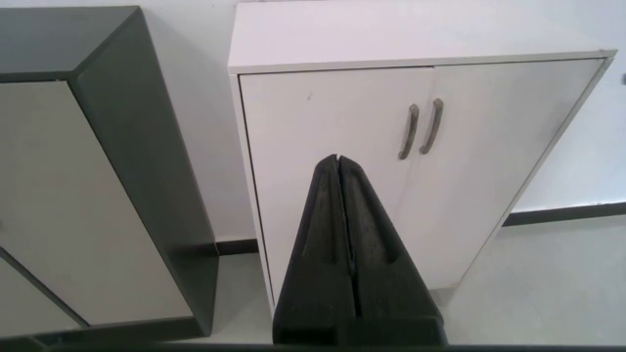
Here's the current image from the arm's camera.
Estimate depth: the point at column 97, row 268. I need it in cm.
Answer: 62.4
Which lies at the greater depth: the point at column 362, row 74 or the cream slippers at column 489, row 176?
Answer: Not in this picture.
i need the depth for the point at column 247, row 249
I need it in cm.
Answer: 110.7
